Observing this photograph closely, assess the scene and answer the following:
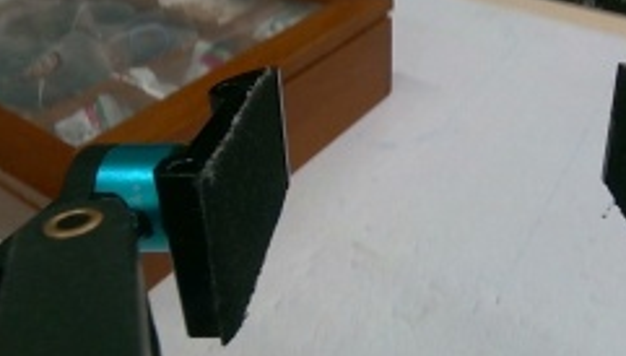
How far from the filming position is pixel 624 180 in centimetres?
10.2

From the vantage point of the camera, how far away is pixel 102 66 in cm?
28.2

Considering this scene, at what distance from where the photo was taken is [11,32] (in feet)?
1.036

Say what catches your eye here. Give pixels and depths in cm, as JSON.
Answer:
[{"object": "box", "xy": [97, 48], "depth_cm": 29.7}]

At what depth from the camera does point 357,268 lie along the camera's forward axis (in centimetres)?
24.1

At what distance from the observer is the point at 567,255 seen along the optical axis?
23.3 centimetres

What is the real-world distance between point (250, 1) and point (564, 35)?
22.4 cm

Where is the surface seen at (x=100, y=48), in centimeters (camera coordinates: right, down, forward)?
(-10.5, -6.5, 29.7)

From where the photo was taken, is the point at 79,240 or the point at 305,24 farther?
the point at 305,24

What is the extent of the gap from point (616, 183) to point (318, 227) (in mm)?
167

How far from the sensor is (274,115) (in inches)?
4.06

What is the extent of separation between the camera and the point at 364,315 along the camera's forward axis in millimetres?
223

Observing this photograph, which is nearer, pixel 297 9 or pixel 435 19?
pixel 297 9

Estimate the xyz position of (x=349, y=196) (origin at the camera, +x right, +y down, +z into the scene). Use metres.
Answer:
(0.018, 0.009, 0.275)

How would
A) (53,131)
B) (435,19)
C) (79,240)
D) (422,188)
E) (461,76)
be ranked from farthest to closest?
(435,19)
(461,76)
(422,188)
(53,131)
(79,240)

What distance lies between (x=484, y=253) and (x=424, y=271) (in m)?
0.028

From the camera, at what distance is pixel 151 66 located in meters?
0.280

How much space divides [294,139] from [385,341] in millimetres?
110
